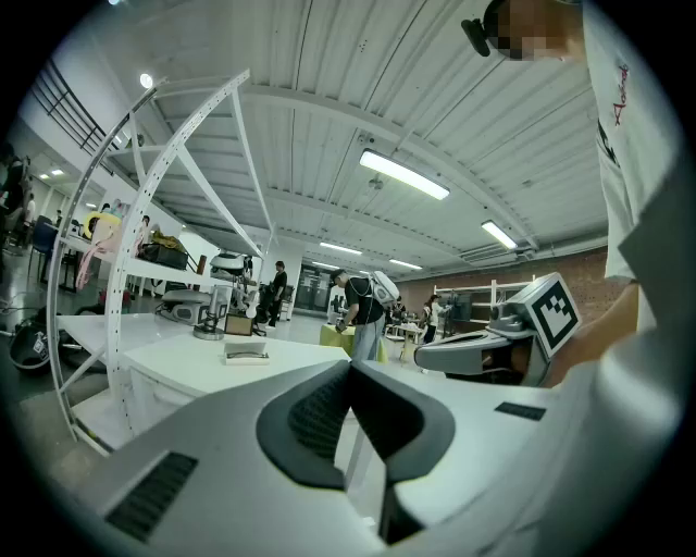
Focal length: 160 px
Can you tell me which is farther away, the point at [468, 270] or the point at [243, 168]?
point at [468, 270]

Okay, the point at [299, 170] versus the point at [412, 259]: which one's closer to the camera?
point at [299, 170]

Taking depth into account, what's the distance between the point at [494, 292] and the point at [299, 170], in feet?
15.8

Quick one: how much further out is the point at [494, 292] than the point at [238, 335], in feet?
7.8

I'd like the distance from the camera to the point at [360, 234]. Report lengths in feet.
13.7

